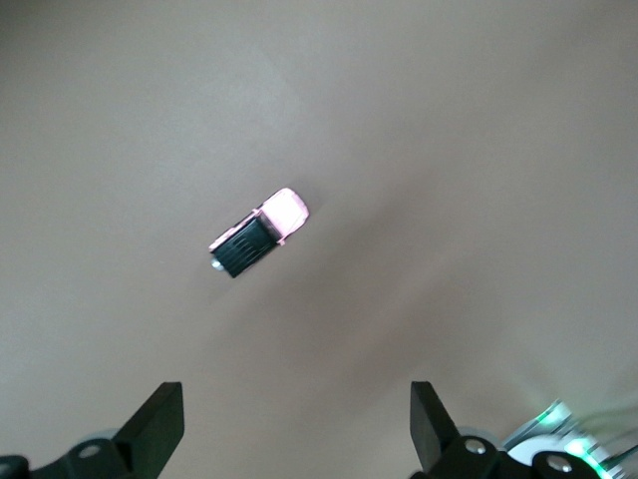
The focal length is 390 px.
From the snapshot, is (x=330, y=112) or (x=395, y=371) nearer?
(x=330, y=112)

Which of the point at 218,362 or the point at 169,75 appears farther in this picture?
the point at 218,362

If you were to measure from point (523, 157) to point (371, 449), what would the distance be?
47.4 centimetres

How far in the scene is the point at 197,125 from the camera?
47.1 centimetres

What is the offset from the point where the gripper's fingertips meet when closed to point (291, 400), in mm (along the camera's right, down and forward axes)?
(-34, 163, 389)

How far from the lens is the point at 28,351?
0.504 metres

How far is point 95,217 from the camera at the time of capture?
0.478 metres

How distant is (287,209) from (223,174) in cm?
9.2

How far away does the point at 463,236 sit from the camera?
0.531 metres

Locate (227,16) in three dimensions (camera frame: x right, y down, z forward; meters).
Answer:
(-0.111, -0.267, 0.450)

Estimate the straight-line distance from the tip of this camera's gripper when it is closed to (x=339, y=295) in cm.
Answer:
37.1

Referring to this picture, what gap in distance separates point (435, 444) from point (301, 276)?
41.4cm

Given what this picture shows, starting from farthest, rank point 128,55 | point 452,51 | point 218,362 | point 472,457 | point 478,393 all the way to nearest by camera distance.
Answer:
1. point 478,393
2. point 218,362
3. point 452,51
4. point 128,55
5. point 472,457

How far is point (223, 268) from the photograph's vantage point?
502 millimetres

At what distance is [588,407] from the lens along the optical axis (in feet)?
1.961

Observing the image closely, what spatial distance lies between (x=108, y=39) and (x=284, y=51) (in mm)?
203

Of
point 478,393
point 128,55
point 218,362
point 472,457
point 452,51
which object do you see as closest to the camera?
point 472,457

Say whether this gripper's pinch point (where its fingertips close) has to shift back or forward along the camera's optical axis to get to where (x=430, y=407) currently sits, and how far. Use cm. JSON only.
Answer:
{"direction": "back", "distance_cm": 3.6}

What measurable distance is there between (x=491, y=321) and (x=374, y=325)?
17.3 centimetres

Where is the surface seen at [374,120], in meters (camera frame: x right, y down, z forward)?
(0.066, -0.157, 0.490)

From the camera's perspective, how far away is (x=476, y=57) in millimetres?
486

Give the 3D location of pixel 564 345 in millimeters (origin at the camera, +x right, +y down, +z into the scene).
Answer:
(365, 153, 576)

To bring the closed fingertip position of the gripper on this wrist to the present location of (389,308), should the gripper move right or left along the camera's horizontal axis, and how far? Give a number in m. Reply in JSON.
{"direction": "right", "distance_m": 0.105}

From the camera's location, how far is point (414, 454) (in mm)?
588

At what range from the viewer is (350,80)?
0.477m

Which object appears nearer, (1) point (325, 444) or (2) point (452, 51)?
(2) point (452, 51)

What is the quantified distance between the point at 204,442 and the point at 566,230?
0.598 meters
